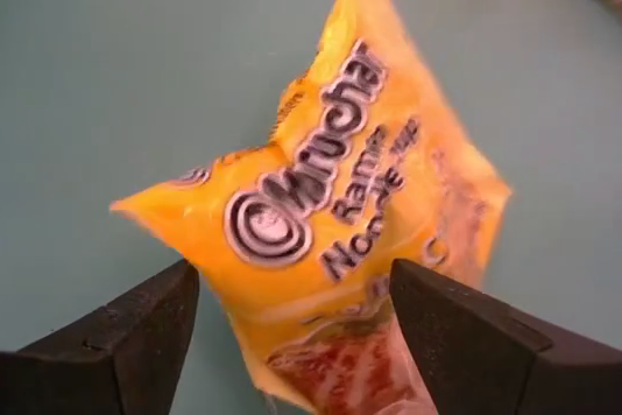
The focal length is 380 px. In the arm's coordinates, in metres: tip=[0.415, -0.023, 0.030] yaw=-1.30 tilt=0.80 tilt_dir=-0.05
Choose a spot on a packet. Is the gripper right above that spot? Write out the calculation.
Packet: at (353, 217)
Going straight down, the gripper lands at: (296, 274)
Gap right in the image ≈ 0.007 m
Gap up in the image ≈ 0.010 m
Image right, in the arm's axes = (cos(yaw), sin(yaw)) = (cos(-1.30), sin(-1.30)) = (0.267, -0.964)
Image up, in the arm's axes = (-sin(yaw), cos(yaw)) = (0.964, 0.267)
Move = gap right × image right + gap up × image up = 0.007 × (0.267, -0.964) + 0.010 × (0.964, 0.267) = (0.012, -0.004) m
New position = tip + move = (0.415, -0.023) + (0.012, -0.004) = (0.427, -0.027) m
Distance to move = √(0.012² + (-0.004)²) = 0.013 m
Lined up (within 0.02 m)? 0.013 < 0.02, so yes
